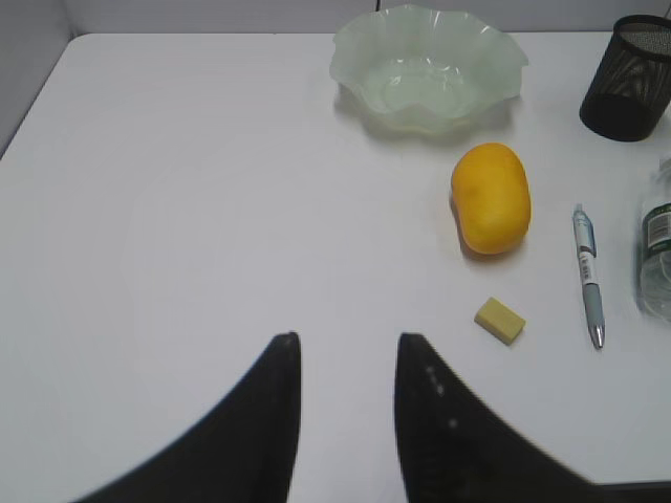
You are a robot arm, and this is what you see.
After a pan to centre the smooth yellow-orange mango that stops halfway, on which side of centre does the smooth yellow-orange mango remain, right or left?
right

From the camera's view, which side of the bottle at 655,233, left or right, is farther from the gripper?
right

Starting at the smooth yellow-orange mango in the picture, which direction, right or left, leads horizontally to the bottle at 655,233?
right

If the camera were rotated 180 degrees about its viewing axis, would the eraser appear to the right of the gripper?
no

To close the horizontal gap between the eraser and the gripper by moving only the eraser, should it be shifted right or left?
left

